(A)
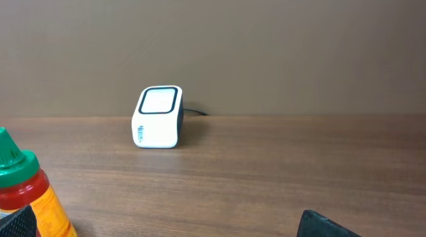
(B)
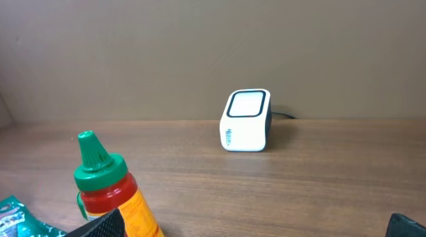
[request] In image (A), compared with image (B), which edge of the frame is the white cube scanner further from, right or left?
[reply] Right
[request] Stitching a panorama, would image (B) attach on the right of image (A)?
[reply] No
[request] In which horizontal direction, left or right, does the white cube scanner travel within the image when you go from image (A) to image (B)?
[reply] Right
